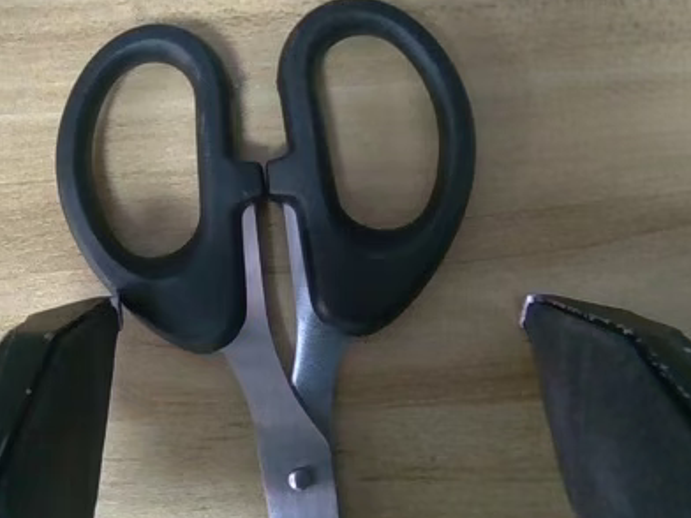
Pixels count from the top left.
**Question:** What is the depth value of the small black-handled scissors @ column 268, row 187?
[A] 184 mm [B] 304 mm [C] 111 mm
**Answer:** C

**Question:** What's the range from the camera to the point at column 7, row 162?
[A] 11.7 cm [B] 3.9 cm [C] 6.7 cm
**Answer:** A

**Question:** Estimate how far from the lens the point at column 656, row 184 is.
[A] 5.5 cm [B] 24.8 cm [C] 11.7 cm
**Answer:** C

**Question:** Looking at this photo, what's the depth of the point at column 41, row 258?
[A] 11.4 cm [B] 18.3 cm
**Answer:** A

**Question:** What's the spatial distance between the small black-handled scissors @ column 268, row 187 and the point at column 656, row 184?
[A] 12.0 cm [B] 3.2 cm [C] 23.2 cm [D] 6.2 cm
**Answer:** D

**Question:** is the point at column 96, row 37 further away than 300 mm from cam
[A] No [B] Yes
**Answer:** A

